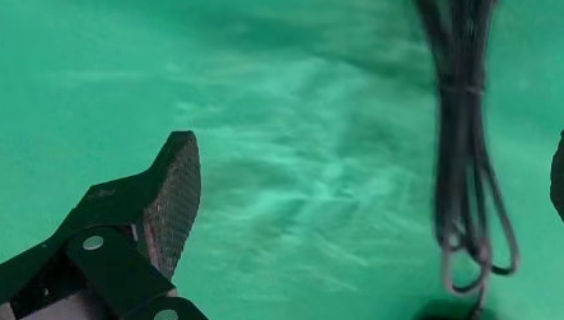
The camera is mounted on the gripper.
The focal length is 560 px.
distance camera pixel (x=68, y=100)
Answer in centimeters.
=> 20.3 cm
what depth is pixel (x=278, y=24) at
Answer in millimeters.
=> 196 mm
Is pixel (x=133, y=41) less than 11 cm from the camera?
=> no
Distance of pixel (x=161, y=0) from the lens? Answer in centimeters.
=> 19.2 cm
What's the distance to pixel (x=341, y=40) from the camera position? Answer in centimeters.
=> 19.9 cm
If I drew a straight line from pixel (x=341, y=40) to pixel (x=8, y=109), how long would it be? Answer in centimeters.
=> 11.9 cm
